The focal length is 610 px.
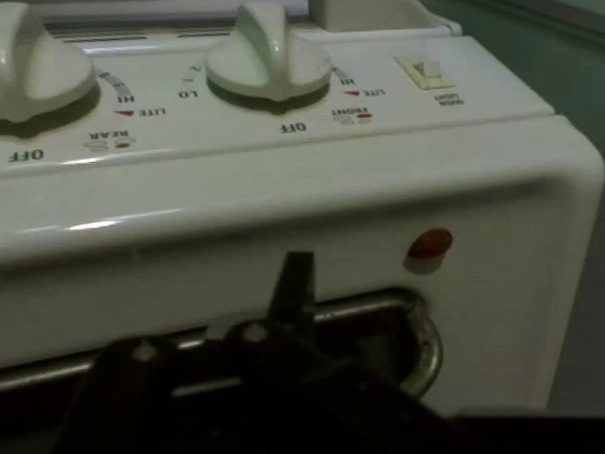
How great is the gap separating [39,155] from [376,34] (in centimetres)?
17.2

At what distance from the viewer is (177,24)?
31.1 centimetres

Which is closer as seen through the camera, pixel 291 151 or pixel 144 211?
pixel 144 211

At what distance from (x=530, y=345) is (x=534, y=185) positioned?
8.4 cm

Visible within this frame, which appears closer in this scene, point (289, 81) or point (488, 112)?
point (289, 81)

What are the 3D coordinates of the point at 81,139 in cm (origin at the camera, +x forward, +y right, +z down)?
(21.4, -7.4, -3.0)

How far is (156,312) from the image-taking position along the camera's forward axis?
20.6cm

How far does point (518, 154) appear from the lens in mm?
226

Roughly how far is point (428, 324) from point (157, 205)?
0.11m

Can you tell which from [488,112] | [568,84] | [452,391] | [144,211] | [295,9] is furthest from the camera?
[295,9]

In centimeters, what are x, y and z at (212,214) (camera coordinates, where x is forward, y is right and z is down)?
(19.4, -2.8, -0.4)

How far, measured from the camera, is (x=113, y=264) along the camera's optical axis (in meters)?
0.19

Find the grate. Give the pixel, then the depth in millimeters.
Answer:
[360,308], 231 millimeters

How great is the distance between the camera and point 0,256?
0.587 feet

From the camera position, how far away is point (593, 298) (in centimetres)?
29.3

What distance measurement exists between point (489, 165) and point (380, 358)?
0.322 feet

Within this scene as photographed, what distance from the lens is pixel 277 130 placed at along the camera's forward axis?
0.742 ft

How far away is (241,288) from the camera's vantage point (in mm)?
211
